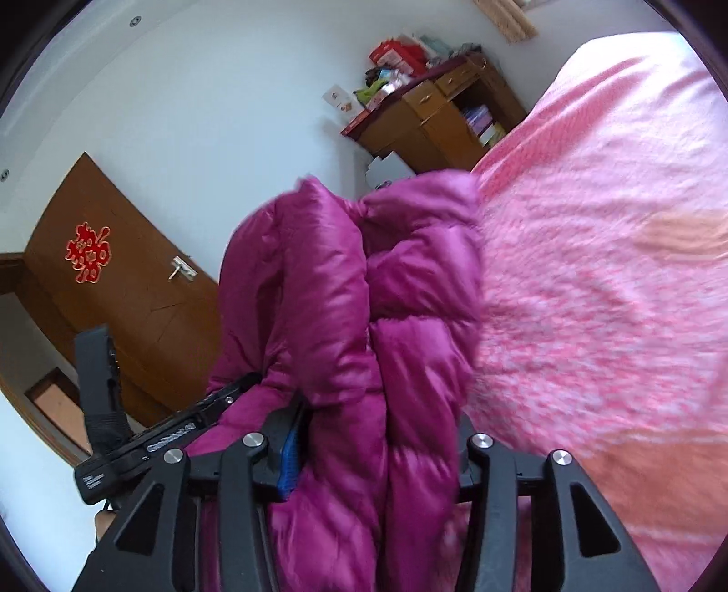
Prompt: Find the real distance, not the image one, between point <436, 445> and point <414, 112>.
Response: around 136.9 centimeters

Prompt: Range to point <166, 292>?
Response: around 113.3 centimeters

Prompt: Guess how far point <160, 306> is from the lens.
Response: around 113.0 centimeters

Prompt: At what distance from the camera does point <401, 114> appear?
Response: around 108.1 centimeters

Prompt: Give the 3D distance separating point <401, 114> and point <447, 406>.
Response: around 139.0 centimeters

